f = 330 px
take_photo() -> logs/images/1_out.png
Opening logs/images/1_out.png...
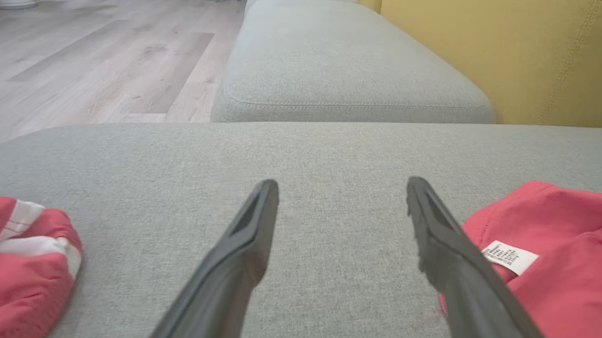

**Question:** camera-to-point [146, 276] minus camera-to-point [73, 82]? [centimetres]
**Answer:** -123

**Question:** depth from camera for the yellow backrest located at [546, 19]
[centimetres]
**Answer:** 53

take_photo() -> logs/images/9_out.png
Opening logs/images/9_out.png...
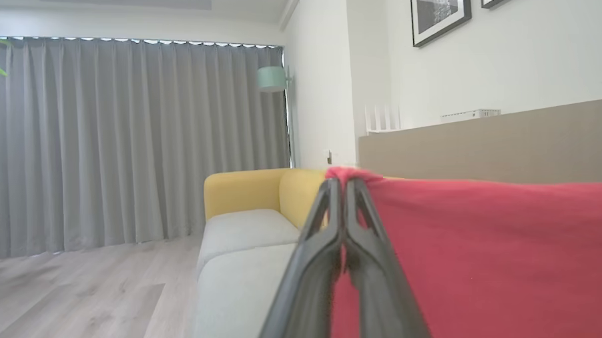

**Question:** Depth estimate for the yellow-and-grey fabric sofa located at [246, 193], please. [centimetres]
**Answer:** 293

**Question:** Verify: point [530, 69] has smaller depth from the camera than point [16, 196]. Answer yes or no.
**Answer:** yes

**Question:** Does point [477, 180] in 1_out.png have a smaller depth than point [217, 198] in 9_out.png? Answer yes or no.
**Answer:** yes

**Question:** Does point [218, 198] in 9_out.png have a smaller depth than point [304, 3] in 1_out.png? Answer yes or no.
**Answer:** no

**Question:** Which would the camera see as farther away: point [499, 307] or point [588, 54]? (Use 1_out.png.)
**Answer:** point [588, 54]

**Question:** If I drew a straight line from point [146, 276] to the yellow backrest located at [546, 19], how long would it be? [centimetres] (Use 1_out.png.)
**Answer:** 72

